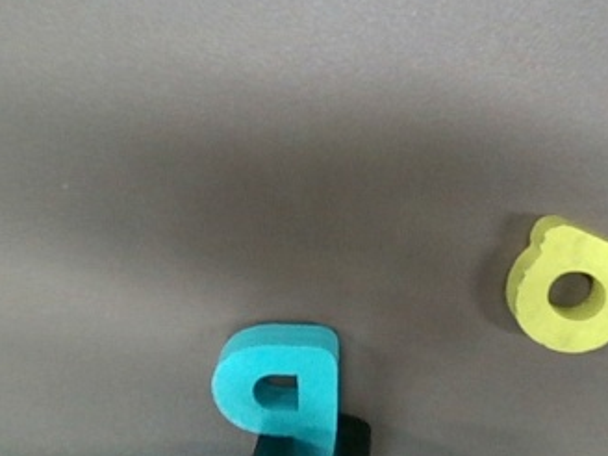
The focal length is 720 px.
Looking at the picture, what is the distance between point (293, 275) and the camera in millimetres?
146

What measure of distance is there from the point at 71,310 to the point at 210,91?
5.3 centimetres

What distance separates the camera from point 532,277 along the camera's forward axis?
5.43 inches

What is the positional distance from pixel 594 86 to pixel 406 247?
4.8cm

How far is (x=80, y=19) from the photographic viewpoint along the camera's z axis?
133mm

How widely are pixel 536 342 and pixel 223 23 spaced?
0.090 metres

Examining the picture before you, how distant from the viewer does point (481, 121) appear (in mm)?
136

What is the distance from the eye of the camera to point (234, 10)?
0.131 metres

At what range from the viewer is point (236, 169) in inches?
5.51

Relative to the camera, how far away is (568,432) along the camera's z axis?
6.09 inches

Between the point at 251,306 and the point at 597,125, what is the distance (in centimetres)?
7.8

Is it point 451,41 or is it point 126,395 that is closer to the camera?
point 451,41

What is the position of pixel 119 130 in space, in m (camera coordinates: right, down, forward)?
(-0.035, -0.019, 0.139)

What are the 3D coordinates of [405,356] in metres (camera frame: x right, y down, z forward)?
(0.021, 0.027, 0.151)

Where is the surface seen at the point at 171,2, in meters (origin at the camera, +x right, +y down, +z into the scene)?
(-0.024, -0.041, 0.131)

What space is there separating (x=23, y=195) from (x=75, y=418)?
0.160 ft

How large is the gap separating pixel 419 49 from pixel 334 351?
0.199ft

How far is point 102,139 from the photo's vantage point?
0.139 meters

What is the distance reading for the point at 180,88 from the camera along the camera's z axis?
13.6 cm
